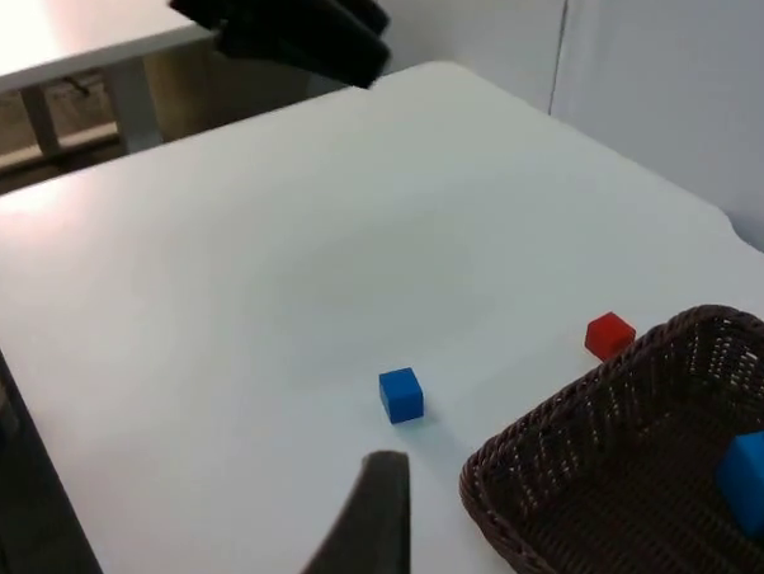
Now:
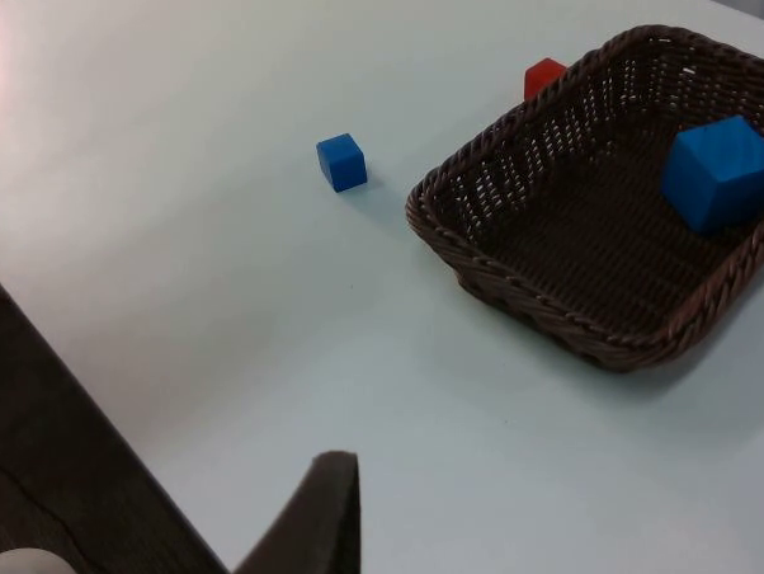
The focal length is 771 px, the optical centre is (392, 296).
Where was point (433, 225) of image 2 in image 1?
[485, 507]
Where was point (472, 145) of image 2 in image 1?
[532, 416]
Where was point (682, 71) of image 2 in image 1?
[744, 354]
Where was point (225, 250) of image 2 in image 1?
[277, 475]
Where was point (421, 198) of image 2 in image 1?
[476, 473]
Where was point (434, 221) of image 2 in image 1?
[486, 502]
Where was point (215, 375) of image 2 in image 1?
out of view
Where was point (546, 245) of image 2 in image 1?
[595, 525]
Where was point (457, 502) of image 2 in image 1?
out of view
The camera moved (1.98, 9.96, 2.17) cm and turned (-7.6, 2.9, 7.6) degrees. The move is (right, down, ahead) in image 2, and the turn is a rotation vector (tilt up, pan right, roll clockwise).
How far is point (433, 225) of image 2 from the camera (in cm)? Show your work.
Match in image 1: (485, 507)
Lens distortion: small
Without the rotation = (485, 507) rotated by (7.6, -2.9, -7.6) degrees = (463, 389)
Shift in y = 389 - 225 = 164 px
Pixels from centre = 389 - 296 = 93 px
Depth = (focal length * move down - pixels from centre * move ahead) / shift = (771 * 9.96 - 93 * 2.17) / 164 = (7679.16 - 201.81) / 164 = 7477.35 / 164 = 45.6 cm
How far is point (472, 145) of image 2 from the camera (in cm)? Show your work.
Match in image 1: (532, 416)
Lens distortion: small
Without the rotation = (532, 416) rotated by (7.6, -2.9, -7.6) degrees = (498, 296)
Shift in y = 296 - 145 = 151 px
Pixels from centre = 296 - 296 = 0 px
Depth = (focal length * move down - pixels from centre * move ahead) / shift = (771 * 9.96 - 0 * 2.17) / 151 = (7679.16 - 0) / 151 = 7679.16 / 151 = 50.9 cm
